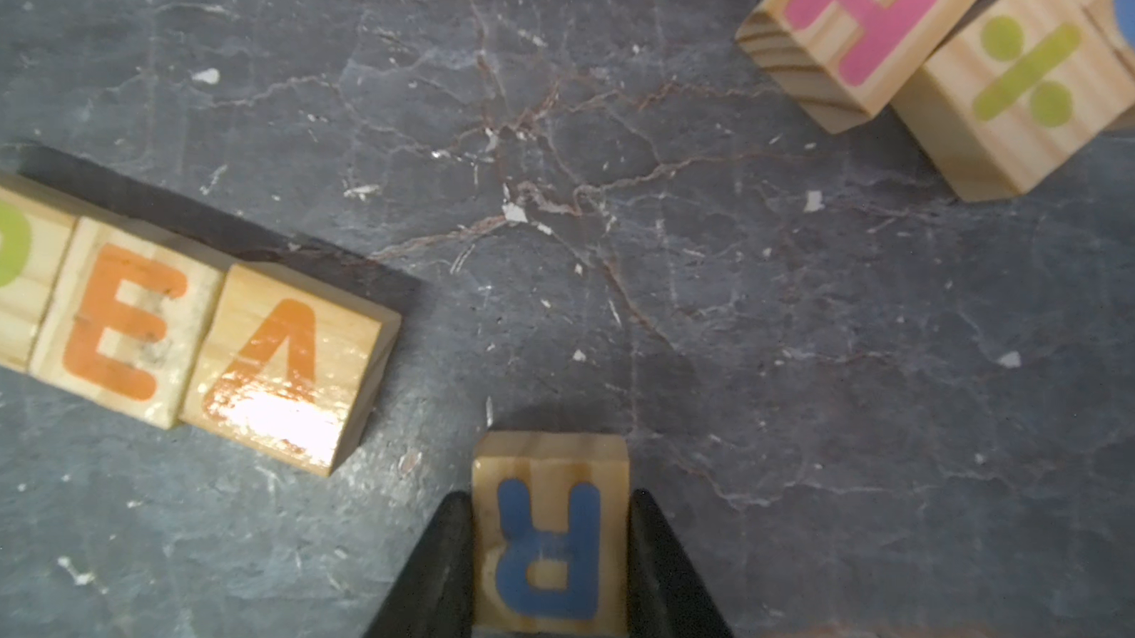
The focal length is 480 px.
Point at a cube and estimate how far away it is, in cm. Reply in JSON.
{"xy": [133, 301], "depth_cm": 9.0}
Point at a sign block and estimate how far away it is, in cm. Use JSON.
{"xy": [1022, 88], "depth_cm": 9.0}
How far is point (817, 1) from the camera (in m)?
0.09
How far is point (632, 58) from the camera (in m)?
0.10
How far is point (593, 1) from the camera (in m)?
0.10
